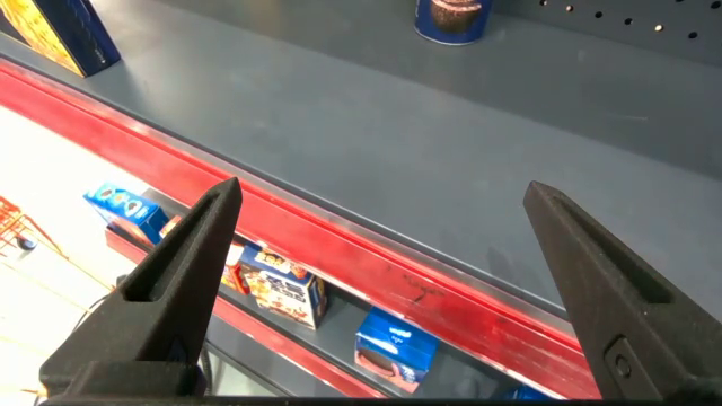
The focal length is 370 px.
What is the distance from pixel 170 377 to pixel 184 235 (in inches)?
1.63

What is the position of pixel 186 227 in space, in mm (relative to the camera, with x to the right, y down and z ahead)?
(-45, 6, 96)

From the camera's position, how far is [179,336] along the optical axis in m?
0.079

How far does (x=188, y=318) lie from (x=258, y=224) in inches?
6.38

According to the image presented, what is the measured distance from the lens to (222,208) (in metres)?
0.105

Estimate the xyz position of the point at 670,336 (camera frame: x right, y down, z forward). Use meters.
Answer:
(0.059, 0.025, 0.069)

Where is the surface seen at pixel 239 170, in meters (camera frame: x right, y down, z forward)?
(-0.077, -0.020, 0.235)

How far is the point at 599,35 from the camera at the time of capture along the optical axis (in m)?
0.350

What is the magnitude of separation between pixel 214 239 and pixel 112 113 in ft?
0.735

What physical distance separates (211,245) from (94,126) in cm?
24.5

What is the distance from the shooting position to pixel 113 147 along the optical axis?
272mm

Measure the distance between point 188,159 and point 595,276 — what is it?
0.774 feet

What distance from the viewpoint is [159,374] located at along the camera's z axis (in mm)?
61

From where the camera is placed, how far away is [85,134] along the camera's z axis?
28.2cm

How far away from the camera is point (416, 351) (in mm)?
349

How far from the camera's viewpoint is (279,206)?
0.751ft

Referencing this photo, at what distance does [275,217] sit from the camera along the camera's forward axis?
0.233 m

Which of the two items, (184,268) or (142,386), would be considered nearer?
(142,386)
